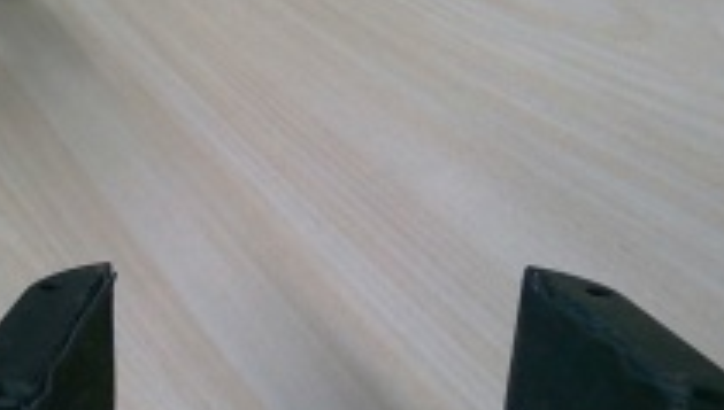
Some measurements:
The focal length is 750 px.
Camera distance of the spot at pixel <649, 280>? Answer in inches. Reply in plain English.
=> Maybe 6.2 inches.
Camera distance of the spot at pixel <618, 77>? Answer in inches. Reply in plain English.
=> Maybe 7.5 inches.
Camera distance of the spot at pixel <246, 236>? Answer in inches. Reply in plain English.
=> Maybe 7.3 inches.
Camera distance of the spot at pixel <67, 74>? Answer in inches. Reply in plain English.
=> Maybe 9.7 inches.
